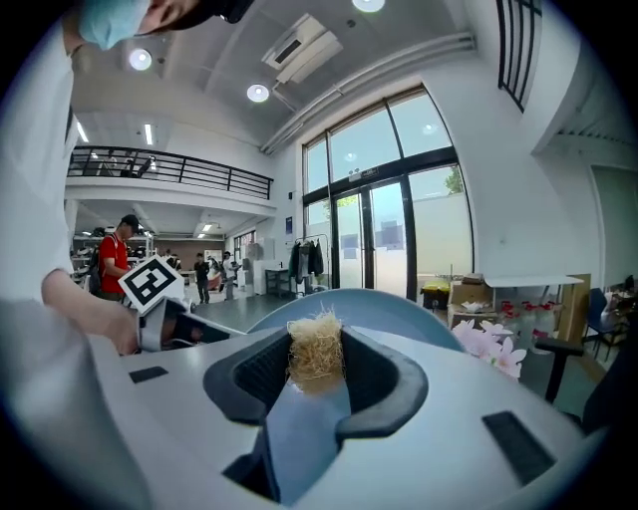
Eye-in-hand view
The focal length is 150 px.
Prompt: What's the range from the camera to the surface at [243, 326]?
(1) 8.48 m
(2) 16.76 m
(3) 4.29 m
(4) 2.17 m
Response: (4) 2.17 m

Prompt: what is distance of the surface at [440, 209] to the camera
(1) 1.92 m
(2) 3.33 m
Response: (1) 1.92 m

Prompt: Relative to the camera, is the surface at [294, 274] nearer than the surface at [385, 148]?
(1) No
(2) Yes
Response: (1) No

Prompt: Can you tell how far the surface at [295, 286] is from the camera?
(1) 0.98 m
(2) 1.92 m
(3) 3.77 m
(4) 7.41 m
Response: (3) 3.77 m

